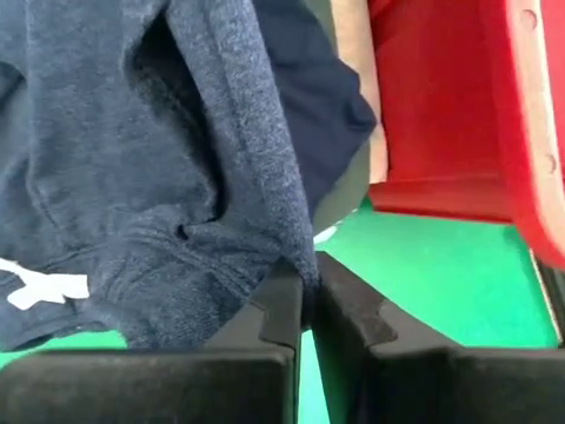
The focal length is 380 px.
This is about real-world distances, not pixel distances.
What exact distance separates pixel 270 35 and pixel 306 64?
27 mm

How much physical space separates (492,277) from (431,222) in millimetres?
107

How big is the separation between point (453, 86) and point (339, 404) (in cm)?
20.2

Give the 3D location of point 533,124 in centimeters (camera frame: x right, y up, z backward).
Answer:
(11.1, 3.9, -17.3)

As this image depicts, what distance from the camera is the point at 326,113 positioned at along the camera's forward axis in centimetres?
24.0

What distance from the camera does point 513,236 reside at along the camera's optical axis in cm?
45.6

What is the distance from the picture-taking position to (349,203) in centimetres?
28.1

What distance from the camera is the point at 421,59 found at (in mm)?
246

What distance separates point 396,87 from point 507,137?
116mm

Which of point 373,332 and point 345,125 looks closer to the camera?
point 373,332

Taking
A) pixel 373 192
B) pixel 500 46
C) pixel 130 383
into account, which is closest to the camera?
pixel 130 383

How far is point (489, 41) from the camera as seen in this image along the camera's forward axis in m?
0.179

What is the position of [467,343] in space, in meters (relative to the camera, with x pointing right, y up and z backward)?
(0.208, -0.148, -0.437)

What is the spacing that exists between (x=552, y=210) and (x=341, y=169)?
0.381 feet

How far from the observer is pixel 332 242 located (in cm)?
37.9

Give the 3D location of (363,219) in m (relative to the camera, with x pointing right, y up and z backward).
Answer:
(0.081, -0.008, -0.390)

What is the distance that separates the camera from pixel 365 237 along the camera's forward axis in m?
0.392

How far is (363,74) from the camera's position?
0.960 feet

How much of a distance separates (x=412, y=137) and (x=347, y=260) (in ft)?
0.508

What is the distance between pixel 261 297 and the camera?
0.075 meters

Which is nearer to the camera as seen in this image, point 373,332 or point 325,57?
point 373,332

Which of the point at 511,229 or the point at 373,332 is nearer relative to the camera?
the point at 373,332

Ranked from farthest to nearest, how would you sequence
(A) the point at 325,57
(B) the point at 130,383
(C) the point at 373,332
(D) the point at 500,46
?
(A) the point at 325,57 → (D) the point at 500,46 → (C) the point at 373,332 → (B) the point at 130,383
